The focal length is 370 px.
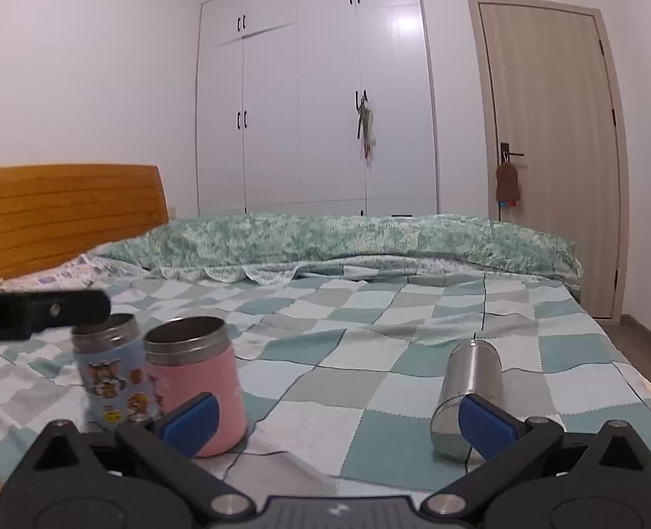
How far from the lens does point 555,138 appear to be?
5.916 feet

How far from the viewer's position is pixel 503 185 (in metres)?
1.933

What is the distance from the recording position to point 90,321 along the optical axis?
0.506 feet

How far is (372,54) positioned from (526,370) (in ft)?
7.477

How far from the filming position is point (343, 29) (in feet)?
7.006

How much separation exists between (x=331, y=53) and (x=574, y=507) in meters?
2.604

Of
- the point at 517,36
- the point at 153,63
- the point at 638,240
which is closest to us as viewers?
the point at 638,240

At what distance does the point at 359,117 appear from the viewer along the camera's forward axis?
2.178m

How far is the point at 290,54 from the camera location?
228.9cm

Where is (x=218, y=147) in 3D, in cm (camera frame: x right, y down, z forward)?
(-79.8, -88.6, 259.0)

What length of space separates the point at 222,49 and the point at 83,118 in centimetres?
127.8

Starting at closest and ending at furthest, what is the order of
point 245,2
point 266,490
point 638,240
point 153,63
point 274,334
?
point 266,490 → point 274,334 → point 638,240 → point 153,63 → point 245,2

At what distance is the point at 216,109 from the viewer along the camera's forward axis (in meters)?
2.549

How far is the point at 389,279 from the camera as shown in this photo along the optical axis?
0.959m

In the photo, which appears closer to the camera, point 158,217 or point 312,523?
point 312,523

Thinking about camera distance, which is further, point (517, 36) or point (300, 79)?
point (300, 79)

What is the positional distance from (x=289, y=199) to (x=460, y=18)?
66.65 inches

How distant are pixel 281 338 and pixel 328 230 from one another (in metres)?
0.634

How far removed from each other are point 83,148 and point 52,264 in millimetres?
715

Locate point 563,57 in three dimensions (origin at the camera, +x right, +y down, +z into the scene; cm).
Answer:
(144.1, -135.8, 167.9)

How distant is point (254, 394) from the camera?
409mm

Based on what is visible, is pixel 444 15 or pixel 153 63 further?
pixel 153 63

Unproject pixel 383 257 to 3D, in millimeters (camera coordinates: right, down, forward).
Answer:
(159, -19, 1011)
